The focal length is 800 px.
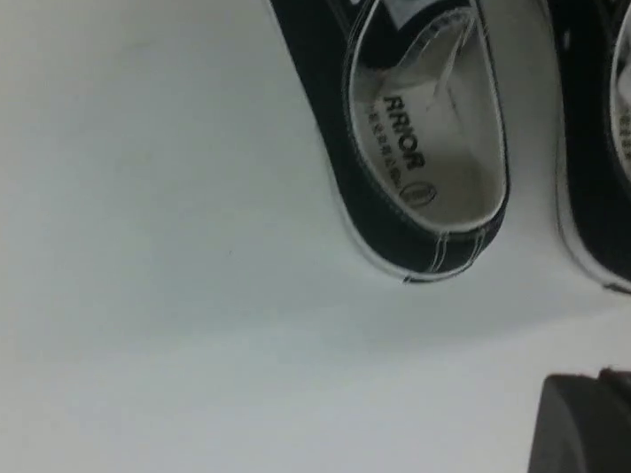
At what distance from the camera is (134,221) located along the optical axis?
1.231ft

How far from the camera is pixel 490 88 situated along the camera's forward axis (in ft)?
1.047

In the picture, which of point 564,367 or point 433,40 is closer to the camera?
point 433,40

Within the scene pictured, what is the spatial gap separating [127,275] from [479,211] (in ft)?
0.542

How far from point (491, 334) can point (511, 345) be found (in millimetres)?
10

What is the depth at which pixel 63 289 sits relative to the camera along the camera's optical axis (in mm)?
368

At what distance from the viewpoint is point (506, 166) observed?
30.6 centimetres

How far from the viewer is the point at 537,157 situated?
1.263 ft

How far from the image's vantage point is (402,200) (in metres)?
0.306

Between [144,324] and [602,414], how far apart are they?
286 mm

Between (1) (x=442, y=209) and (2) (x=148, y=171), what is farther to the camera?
(2) (x=148, y=171)

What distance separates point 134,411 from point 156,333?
1.42 inches

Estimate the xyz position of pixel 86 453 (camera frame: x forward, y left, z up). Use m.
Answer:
(0.352, 0.102, -0.096)

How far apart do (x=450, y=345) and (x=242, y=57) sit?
0.562 ft

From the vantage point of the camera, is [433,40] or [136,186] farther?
[136,186]

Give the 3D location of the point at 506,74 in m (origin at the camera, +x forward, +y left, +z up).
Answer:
(0.392, -0.092, 0.078)

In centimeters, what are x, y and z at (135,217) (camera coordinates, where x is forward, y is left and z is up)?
(37.6, 8.5, 0.9)

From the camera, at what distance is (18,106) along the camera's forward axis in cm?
38.6

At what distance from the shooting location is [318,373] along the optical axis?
1.190ft

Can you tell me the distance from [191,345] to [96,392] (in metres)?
0.048

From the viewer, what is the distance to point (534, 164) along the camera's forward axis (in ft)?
1.260
